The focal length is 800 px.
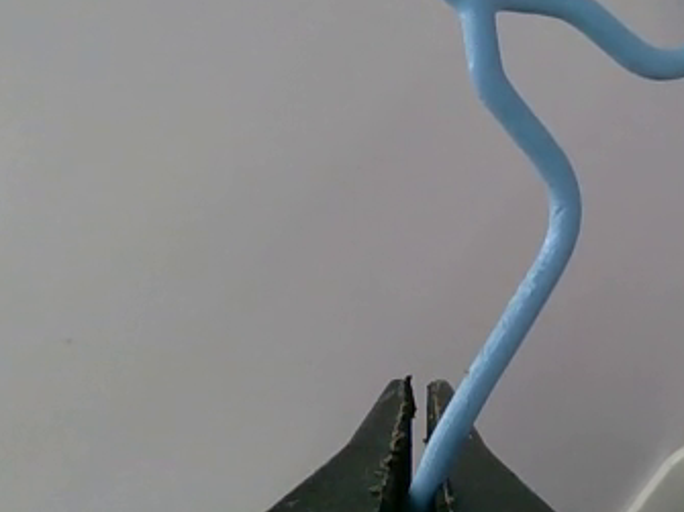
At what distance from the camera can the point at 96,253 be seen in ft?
2.008

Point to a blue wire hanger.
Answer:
(533, 288)

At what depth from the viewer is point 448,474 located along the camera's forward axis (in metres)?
0.100

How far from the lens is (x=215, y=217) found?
626mm

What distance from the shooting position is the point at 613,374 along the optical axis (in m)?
0.700

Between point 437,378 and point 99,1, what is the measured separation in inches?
15.25

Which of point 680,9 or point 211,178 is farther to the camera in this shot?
point 680,9

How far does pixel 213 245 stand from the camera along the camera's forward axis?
62.7 cm

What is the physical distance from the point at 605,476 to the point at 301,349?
0.308 metres

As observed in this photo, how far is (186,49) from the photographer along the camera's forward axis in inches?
24.18

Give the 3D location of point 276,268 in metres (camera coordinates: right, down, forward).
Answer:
(-0.049, 0.010, 0.637)

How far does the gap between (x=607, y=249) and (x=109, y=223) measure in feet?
1.354

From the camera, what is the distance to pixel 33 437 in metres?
0.611

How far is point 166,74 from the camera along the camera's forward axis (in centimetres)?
61.2

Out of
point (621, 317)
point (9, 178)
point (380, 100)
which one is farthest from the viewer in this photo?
point (621, 317)

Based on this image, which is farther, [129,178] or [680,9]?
[680,9]

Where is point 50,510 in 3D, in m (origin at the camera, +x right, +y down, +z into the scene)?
(-0.216, 0.191, 0.616)

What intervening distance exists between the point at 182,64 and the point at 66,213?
13.8cm
